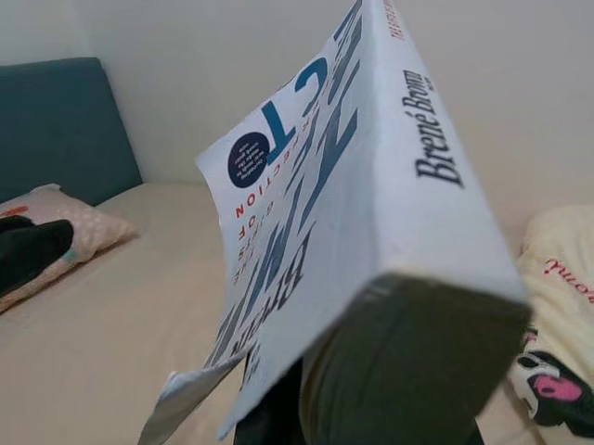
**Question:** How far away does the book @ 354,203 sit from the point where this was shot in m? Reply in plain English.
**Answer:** The camera is separated from the book @ 354,203 by 0.077 m.

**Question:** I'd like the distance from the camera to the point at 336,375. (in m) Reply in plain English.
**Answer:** Along the camera's viewing axis, the point at 336,375 is 0.067 m out.

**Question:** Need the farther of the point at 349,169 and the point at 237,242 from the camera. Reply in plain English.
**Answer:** Ranking the point at 349,169 and the point at 237,242 by depth, the farther comes out as the point at 237,242.

